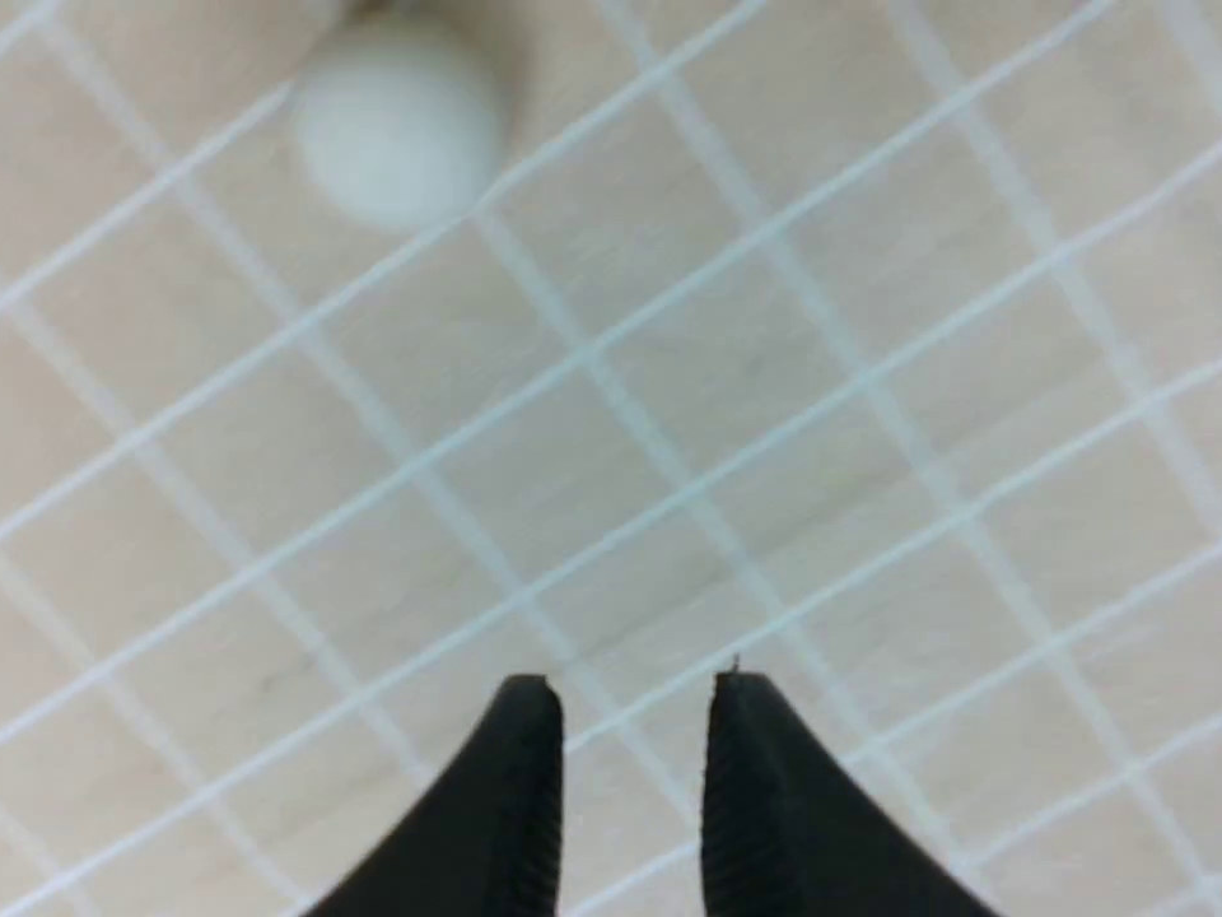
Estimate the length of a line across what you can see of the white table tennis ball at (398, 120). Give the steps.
Actual span ≈ 4.1 cm
Opposite edges: (318, 51), (483, 192)
Span in pixels = √((483 - 318)² + (192 - 51)²) = 217 px
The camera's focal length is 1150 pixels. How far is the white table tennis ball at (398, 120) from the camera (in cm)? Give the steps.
Depth = focal length × actual span / span in pixels = 1150 × 4.1 / 217 = 21.7 cm
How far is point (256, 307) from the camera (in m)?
0.246
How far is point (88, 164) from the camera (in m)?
0.237
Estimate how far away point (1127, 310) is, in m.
0.249
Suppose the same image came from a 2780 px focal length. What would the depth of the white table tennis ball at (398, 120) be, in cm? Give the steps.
Depth = focal length × actual span / span in pixels = 2780 × 4.1 / 217 = 52.5 cm
